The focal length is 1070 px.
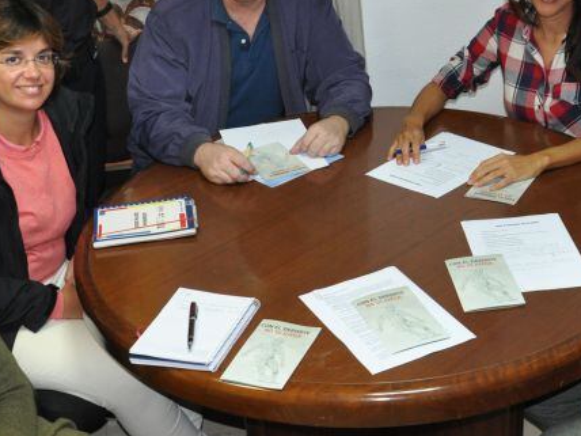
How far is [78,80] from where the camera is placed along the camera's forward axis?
3.33m

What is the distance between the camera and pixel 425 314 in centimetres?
210

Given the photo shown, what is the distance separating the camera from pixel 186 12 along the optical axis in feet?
10.1

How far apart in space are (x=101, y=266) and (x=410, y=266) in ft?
2.27

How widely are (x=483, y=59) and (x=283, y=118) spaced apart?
0.62 m

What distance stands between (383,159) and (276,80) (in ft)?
1.74

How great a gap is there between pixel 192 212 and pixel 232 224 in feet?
0.35

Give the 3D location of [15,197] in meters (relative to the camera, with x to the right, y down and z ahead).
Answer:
(-0.65, -0.05, 2.63)

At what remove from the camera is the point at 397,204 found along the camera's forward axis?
257cm

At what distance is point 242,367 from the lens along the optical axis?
6.59 ft

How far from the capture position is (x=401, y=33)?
4.19 meters

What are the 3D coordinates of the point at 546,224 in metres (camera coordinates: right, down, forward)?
(0.59, 0.02, 2.41)

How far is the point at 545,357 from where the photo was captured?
6.43ft

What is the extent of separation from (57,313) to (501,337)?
1.10 metres

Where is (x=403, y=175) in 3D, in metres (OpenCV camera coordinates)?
(0.29, -0.11, 2.72)

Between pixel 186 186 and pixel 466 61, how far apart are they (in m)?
0.92

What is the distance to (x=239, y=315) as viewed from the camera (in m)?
2.15

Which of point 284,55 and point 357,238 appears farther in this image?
point 284,55

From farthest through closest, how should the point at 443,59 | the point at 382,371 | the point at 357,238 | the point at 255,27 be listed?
1. the point at 443,59
2. the point at 255,27
3. the point at 357,238
4. the point at 382,371

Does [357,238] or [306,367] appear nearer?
[306,367]

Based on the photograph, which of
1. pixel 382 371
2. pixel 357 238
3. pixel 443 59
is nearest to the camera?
pixel 382 371

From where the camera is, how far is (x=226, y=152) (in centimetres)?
277

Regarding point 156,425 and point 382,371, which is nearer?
point 382,371
